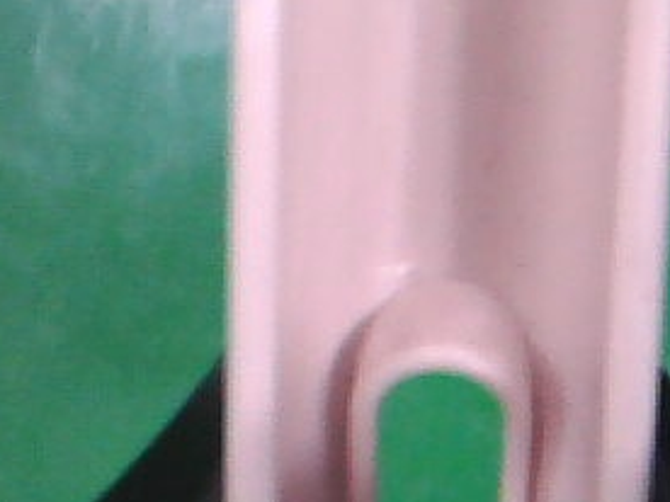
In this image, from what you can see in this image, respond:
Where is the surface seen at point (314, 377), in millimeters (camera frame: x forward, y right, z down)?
(96, -2, 10)

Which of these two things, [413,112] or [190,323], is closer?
[413,112]

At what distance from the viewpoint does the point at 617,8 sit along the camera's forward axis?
91 millimetres

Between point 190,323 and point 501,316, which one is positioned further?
point 190,323

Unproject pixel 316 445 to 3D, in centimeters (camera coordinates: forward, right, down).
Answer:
(9.4, -0.1, 1.5)

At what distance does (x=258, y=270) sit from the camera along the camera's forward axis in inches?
3.62

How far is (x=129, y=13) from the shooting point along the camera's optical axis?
0.634ft

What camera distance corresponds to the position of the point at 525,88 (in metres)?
0.100

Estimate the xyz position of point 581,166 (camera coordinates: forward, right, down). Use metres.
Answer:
(0.096, 0.020, -0.007)

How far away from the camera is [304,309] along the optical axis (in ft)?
0.318

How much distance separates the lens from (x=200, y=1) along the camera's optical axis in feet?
0.623

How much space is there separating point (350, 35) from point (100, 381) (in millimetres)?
158

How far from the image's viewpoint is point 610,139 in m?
0.093

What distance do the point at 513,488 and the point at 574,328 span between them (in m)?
0.014

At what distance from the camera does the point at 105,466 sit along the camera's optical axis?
25.9 centimetres

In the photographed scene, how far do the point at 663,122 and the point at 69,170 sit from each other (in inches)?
5.72

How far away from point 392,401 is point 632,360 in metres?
0.120

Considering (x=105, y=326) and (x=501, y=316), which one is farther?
(x=105, y=326)

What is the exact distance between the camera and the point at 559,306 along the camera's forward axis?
0.097m

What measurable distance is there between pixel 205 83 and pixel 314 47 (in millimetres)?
105

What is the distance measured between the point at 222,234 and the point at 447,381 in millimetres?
49
